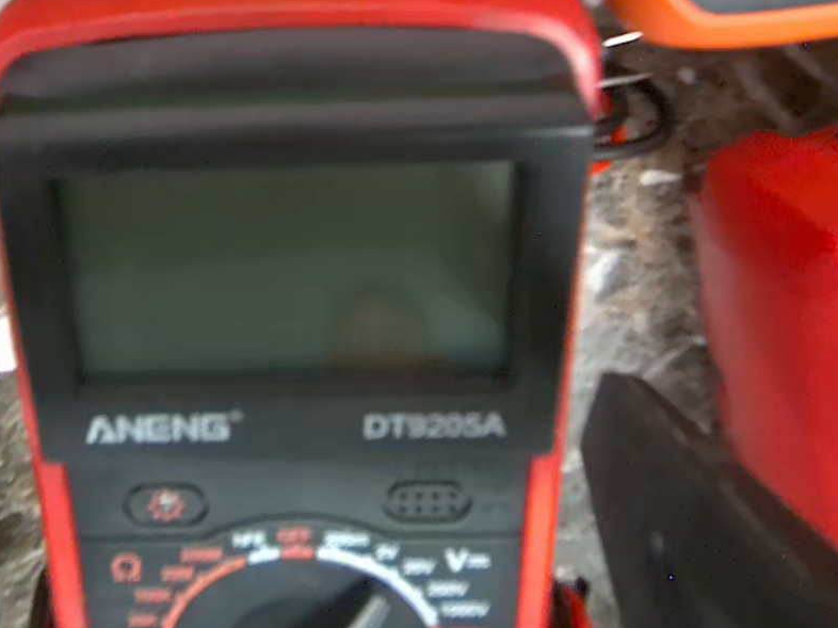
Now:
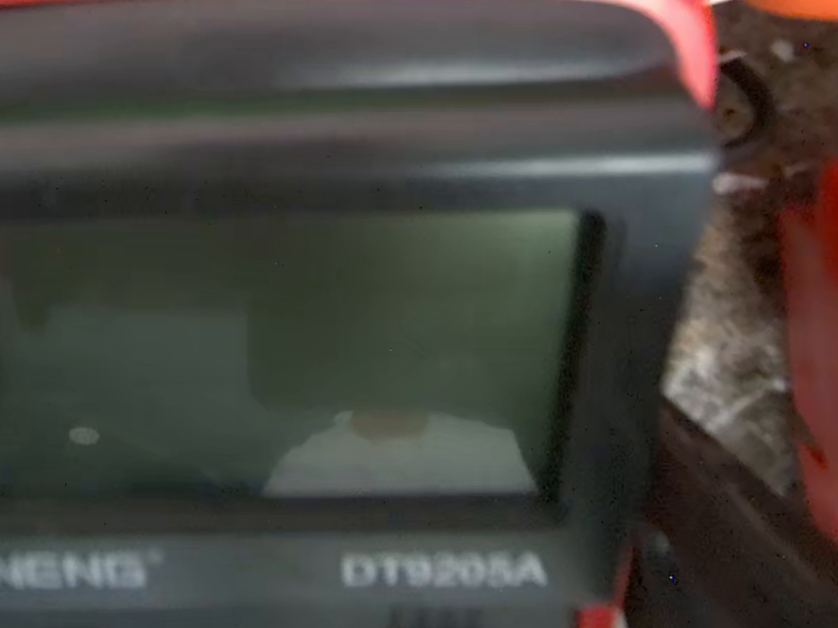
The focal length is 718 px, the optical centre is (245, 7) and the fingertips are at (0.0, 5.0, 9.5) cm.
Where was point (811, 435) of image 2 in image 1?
[720, 372]
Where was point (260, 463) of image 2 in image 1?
[309, 347]
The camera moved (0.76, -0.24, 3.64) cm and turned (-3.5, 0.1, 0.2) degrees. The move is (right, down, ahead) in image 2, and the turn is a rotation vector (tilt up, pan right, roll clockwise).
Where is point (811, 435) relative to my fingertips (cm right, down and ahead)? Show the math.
Match in image 1: (720, 372)
Lens distortion: small
Without the rotation = (720, 372) rotated by (3.5, -0.1, -0.2) degrees = (706, 316)
Shift in y = 316 - 435 = -119 px
Pixels from centre = 316 - 7 = 309 px
Depth = (focal length * move down - pixels from centre * move ahead) / shift = (718 * (-0.24) - 309 * 3.64) / (-119) = (-172.32 - 1124.76) / (-119) = -1297.08 / (-119) = 10.9 cm
Right of the camera ~ 8.7 cm
Down from the camera ~ 6.1 cm
From the fingertips = (right, down, depth) - fingertips = (8.7, 6.1, 10.9) - (0.0, 5.0, 9.5) = (8.7, 1.1, 1.4) cm
Would the fingertips close on that exact spot? no
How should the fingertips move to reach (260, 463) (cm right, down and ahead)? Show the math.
Match in image 1: (309, 347)
Lens distortion: small
Without the rotation = (309, 347) rotated by (3.5, -0.1, -0.2) degrees = (307, 294)
Shift in y = 294 - 463 = -169 px
Pixels from centre = 294 - 7 = 287 px
Depth = (focal length * move down - pixels from centre * move ahead) / shift = (718 * (-0.24) - 287 * 3.64) / (-169) = (-172.32 - 1044.68) / (-169) = -1217 / (-169) = 7.2 cm
Right of the camera ~ 0.2 cm
Down from the camera ~ 4.3 cm
From the fingertips = (right, down, depth) - fingertips = (0.2, 4.3, 7.2) - (0.0, 5.0, 9.5) = (0.2, -0.7, -2.3) cm
Would the fingertips close on that exact spot? maybe
